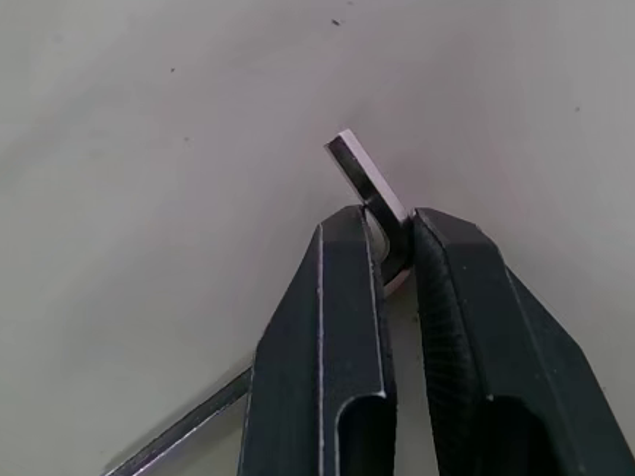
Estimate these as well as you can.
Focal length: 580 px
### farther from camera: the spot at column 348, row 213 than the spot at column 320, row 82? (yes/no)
no

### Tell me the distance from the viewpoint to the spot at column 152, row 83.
12.0 centimeters

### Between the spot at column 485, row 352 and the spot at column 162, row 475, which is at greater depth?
the spot at column 162, row 475

